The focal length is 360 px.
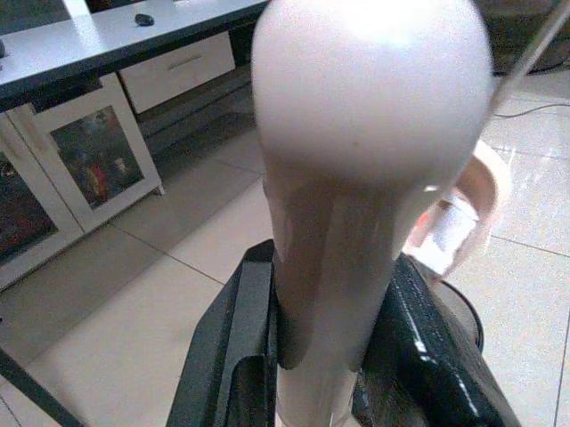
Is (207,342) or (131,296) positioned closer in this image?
(207,342)

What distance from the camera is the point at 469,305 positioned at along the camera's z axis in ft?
1.878

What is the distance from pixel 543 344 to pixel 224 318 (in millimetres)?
895

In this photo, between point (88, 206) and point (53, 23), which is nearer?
point (53, 23)

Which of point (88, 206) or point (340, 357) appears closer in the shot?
point (340, 357)

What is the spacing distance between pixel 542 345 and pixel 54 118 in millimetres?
1331

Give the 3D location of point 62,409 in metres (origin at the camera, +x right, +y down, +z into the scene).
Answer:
(-0.435, 0.382, 0.696)

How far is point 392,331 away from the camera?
62 millimetres

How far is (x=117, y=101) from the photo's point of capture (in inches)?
45.05

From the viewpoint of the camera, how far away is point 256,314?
64 mm

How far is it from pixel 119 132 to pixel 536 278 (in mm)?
1265

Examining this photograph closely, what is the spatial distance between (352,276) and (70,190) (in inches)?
49.25

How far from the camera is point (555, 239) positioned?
0.923m

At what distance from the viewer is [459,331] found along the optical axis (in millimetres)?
62

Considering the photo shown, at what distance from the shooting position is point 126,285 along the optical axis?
1.017m

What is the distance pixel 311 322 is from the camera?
0.214ft

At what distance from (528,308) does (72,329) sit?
1106mm

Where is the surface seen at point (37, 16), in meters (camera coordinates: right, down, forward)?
(-0.646, -0.514, 0.930)

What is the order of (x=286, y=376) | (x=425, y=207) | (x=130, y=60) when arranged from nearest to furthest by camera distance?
(x=425, y=207) → (x=286, y=376) → (x=130, y=60)

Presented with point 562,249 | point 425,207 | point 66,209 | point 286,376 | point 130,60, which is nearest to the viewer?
point 425,207

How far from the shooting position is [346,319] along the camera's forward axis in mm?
63

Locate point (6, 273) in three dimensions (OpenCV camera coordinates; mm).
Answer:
(-806, 172, 1030)

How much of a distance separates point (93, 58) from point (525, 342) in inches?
37.19
